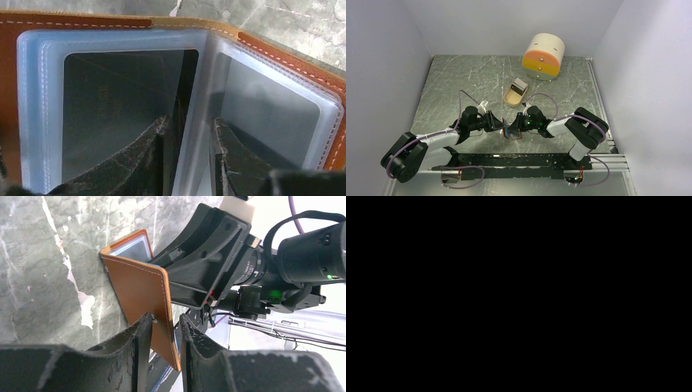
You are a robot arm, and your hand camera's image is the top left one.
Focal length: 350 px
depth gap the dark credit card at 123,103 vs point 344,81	4 cm.
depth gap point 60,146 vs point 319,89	3 cm.
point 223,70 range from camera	14 cm.
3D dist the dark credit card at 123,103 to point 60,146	3 cm.
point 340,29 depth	11 cm.
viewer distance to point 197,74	15 cm.
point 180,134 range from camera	16 cm.
